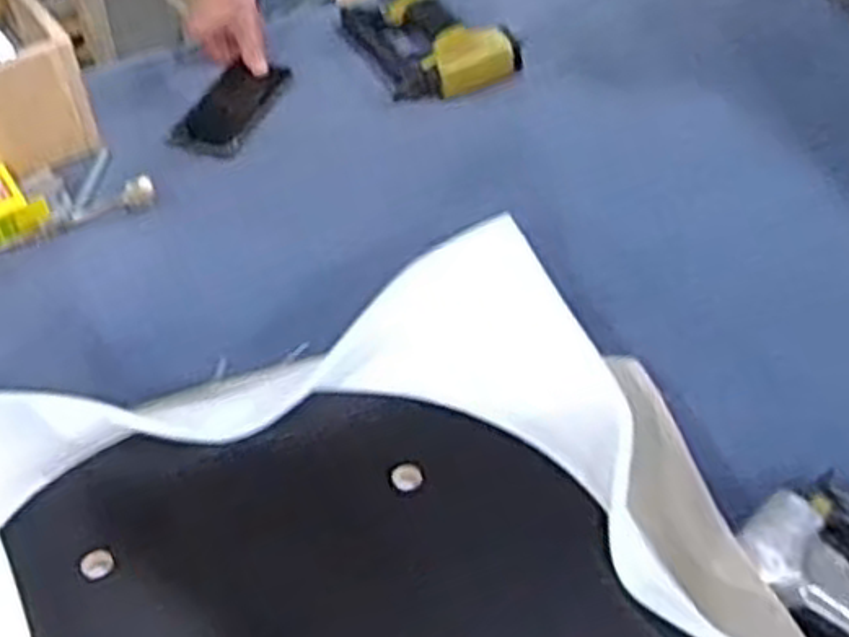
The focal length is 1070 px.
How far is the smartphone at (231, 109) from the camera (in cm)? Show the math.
Edges: (272, 66), (203, 154)
Real size across the view ≈ 12.1 cm
Size in the image = sqrt((272 - 203)^2 + (154 - 66)^2) = 112 px
Depth = focal length * real size / size in the image = 1070 * 12.1 / 112 = 115.6 cm
